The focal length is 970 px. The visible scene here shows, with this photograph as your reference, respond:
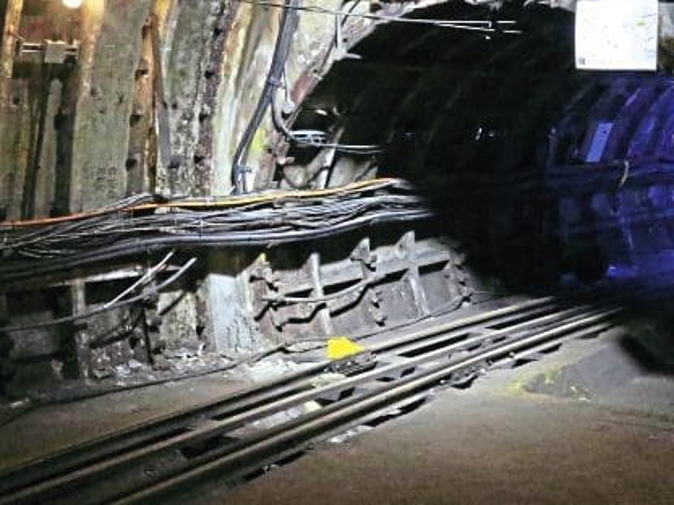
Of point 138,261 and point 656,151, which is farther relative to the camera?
point 656,151

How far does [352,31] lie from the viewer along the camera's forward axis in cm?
913

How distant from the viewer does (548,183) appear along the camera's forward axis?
44.5 feet

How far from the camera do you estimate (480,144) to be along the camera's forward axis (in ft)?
40.7

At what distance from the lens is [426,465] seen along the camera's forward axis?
20.5ft

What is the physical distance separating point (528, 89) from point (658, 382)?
4.05 meters

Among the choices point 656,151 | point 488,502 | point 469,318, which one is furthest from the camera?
point 656,151

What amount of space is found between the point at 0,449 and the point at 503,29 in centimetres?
582

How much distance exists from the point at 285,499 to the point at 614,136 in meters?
10.7

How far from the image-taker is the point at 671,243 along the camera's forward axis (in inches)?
650

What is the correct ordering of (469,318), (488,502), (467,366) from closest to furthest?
(488,502) → (467,366) → (469,318)

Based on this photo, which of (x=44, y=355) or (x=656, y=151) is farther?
(x=656, y=151)

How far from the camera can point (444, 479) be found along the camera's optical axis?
5.98 m

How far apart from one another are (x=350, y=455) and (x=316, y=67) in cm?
433

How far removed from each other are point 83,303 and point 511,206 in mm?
6777

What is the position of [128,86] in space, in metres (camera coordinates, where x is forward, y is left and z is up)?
(8.53, 1.87, 1.49)

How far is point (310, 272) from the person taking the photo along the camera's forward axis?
10205 millimetres

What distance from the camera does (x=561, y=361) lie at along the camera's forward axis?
956 centimetres

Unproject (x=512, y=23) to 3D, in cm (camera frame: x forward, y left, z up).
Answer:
(925, -167, 218)

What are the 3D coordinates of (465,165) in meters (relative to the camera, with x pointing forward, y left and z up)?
(12.38, -1.62, 1.10)

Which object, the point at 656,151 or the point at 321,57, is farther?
the point at 656,151

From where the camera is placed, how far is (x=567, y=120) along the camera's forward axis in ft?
44.4

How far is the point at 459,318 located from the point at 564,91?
370 centimetres
